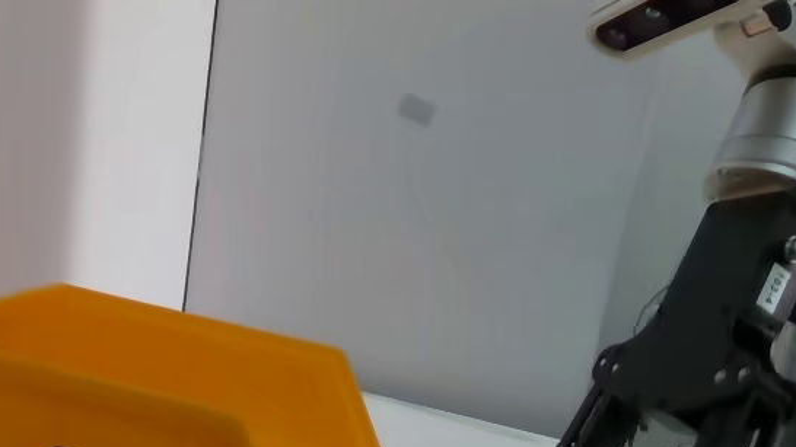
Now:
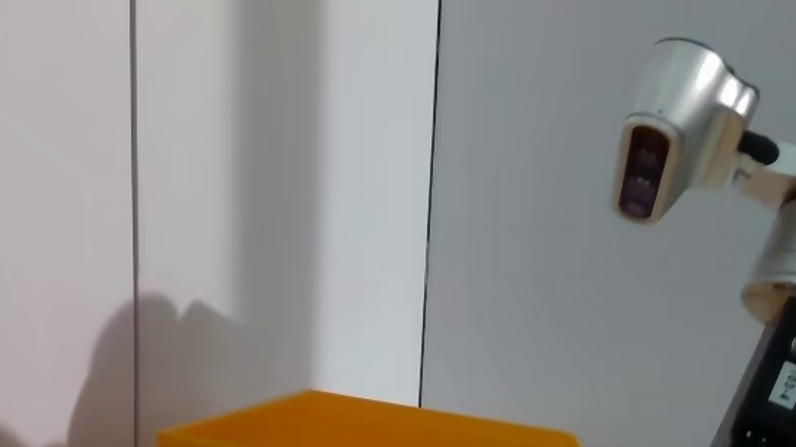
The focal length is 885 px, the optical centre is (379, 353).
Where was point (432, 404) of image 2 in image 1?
[197, 309]
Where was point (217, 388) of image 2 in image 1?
out of view
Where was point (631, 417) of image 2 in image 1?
[394, 332]
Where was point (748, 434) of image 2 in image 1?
moved
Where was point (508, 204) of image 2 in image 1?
[288, 106]
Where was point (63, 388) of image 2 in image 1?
out of view
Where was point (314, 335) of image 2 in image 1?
[69, 226]
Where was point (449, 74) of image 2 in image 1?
out of view
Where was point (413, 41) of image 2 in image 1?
out of view
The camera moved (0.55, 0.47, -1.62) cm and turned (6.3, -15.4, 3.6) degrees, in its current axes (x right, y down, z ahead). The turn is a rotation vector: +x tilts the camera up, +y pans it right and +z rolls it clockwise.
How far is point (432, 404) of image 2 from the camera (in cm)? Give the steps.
Match in image 1: (197, 309)
Lens distortion: small
With the camera's turn undone = (197, 309) rotated by (-6.3, 15.4, -3.6) degrees = (438, 411)
Disparity in y = 411 - 404 = 7 px, too small to triangulate
Depth by eye ≈ 89.8 cm
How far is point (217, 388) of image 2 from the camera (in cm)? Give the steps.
Match in image 1: out of view, so can't triangulate
Depth by eye ≈ 62.2 cm
